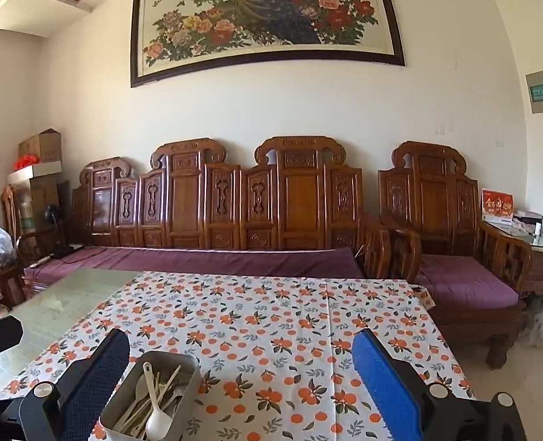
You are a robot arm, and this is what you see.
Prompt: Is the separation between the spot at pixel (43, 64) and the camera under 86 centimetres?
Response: no

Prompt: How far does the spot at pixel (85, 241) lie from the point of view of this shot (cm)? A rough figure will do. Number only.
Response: 178

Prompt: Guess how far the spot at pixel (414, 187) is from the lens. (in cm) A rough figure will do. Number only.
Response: 145

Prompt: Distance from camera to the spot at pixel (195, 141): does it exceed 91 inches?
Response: no

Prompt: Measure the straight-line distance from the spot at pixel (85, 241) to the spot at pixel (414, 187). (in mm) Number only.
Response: 2315

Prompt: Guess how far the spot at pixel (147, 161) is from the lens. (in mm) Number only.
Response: 1736

